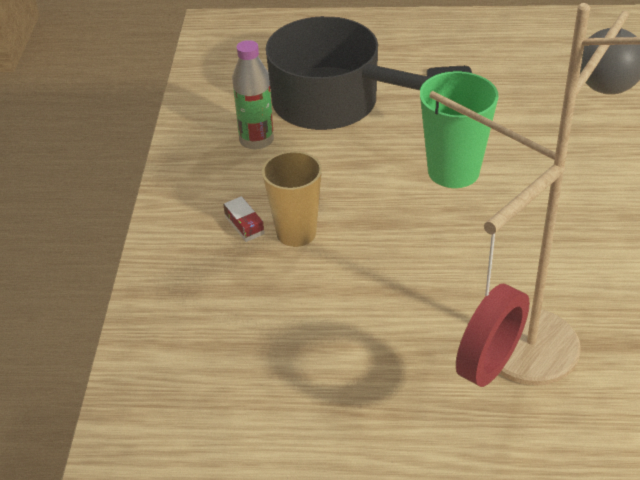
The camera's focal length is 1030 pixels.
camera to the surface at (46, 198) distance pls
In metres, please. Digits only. 2.89
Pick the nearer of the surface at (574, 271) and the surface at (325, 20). surface at (574, 271)
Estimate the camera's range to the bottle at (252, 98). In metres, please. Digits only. 1.47
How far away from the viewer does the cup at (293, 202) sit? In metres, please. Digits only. 1.31
